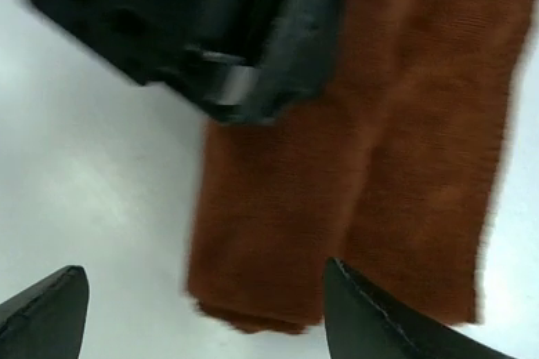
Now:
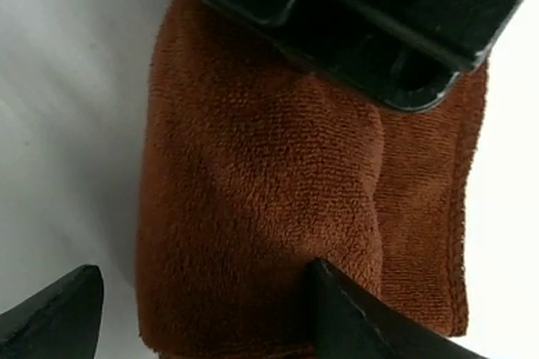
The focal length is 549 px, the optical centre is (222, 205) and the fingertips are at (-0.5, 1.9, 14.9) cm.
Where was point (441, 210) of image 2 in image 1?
[459, 213]
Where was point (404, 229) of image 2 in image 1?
[423, 228]
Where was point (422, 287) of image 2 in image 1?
[439, 277]
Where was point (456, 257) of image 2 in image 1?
[474, 253]
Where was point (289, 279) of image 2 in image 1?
[304, 270]
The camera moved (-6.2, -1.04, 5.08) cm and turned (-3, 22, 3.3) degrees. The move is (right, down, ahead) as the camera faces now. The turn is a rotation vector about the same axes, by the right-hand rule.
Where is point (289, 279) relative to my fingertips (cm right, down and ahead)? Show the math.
In image 1: (304, 270)
Lens distortion: small
Corrected for the turn = (304, 270) rotated by (3, -22, -3.3) degrees = (93, 243)
Parallax in x = 93 - 289 = -196 px
Pixels from centre = 93 - 222 = -129 px
Depth = (focal length * move right - pixels from centre * move ahead) / parallax = (549 * (-6.2) - (-129) * 5.08) / (-196) = (-3403.8 - (-655.32)) / (-196) = -2748.48 / (-196) = 14.0 cm
Right of the camera = (x - centre x) * depth / focal length = (289 - 222) * 14.0 / 549 = 1.7 cm
Down from the camera = (y - centre y) * depth / focal length = (279 - 205) * 14.0 / 549 = 1.9 cm
Offset = (right, down, depth) - fingertips = (1.7, 1.9, 14.0) - (-0.5, 1.9, 14.9) = (2.2, 0.0, -0.9) cm
Is that point where the fingertips would close? maybe
